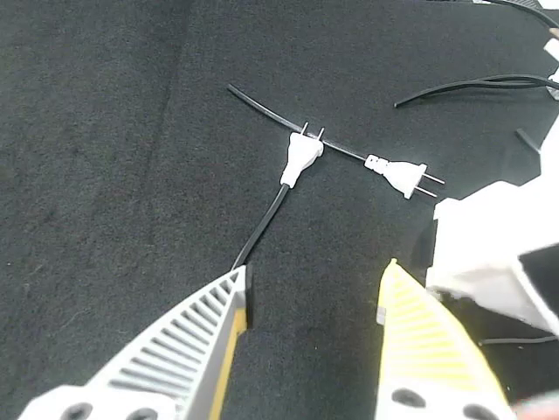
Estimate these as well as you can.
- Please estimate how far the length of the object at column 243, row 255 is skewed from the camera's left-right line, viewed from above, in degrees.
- ~63°
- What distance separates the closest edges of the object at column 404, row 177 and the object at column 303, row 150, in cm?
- ~2.9 centimetres
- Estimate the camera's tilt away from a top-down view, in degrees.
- ~32°
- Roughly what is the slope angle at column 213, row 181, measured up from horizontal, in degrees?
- ~0°
